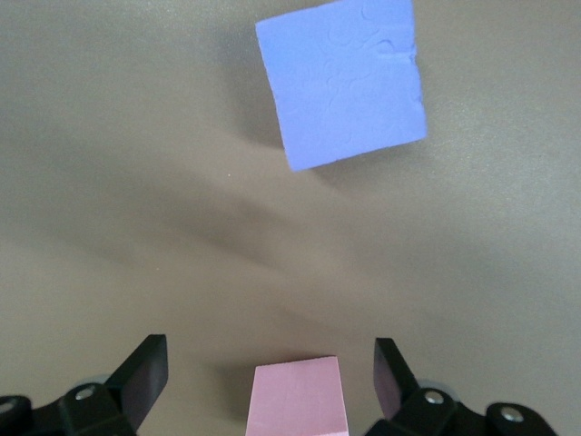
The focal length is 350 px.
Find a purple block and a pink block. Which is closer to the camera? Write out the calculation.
Purple block: pixel (339, 58), depth ≈ 13.6 cm
Pink block: pixel (297, 395), depth ≈ 22.4 cm
Depths: 13.6 < 22.4
Answer: purple block
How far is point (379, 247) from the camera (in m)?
0.224
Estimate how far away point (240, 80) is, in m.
0.191
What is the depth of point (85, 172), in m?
0.208
